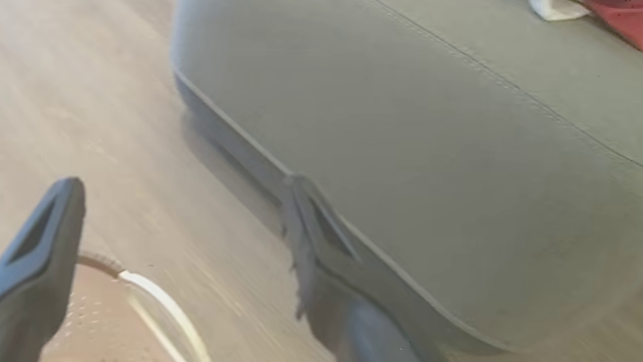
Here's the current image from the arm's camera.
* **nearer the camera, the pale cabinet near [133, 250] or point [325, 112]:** Not visible
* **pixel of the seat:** [444, 85]
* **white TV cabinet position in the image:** Not in this picture
